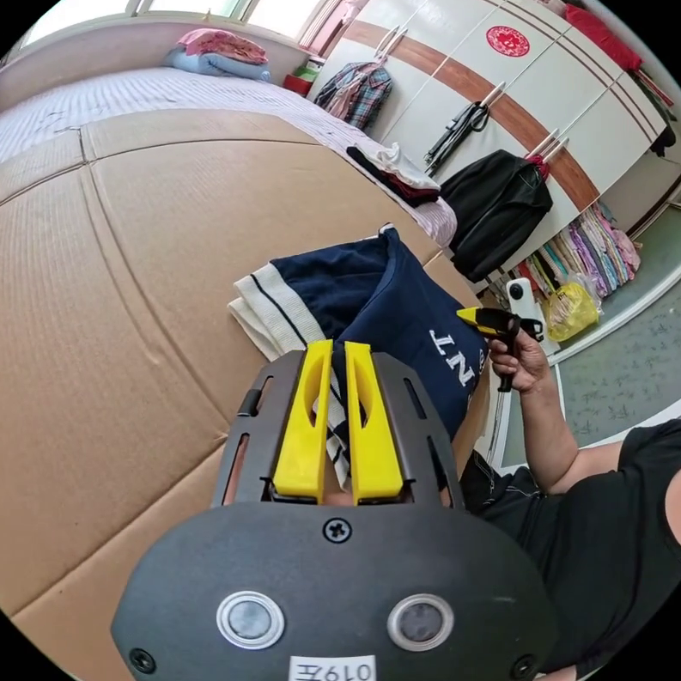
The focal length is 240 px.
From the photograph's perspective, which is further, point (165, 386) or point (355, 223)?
point (355, 223)

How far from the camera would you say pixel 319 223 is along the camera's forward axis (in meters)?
0.444

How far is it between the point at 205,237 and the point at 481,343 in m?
0.497

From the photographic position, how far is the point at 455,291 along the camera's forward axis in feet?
2.109

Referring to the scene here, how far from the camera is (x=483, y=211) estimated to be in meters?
1.622

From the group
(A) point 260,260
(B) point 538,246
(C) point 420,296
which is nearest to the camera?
(A) point 260,260

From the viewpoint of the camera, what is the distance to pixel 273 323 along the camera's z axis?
0.247 m

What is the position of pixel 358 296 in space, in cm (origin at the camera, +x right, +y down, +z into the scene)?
(2.5, -5.9, 32.4)

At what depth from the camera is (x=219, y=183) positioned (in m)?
0.361

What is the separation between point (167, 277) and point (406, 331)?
31.2cm

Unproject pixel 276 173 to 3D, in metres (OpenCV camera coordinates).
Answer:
(-0.147, -0.388, 0.473)

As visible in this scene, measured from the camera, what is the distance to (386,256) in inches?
16.82

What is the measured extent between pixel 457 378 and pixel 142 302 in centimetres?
41.0

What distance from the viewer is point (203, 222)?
0.301 metres

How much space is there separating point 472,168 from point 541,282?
1255mm

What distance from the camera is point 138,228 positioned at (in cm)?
24.0

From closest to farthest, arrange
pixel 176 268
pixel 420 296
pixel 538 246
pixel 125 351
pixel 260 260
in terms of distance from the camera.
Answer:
1. pixel 125 351
2. pixel 176 268
3. pixel 260 260
4. pixel 420 296
5. pixel 538 246

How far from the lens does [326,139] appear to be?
87.0 centimetres

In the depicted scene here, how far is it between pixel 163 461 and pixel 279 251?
31.5cm

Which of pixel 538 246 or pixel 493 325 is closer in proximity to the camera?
pixel 493 325

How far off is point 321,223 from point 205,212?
0.726 ft

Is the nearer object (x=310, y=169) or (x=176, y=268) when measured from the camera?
(x=176, y=268)

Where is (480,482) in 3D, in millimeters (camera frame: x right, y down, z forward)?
(281, 280, 386)
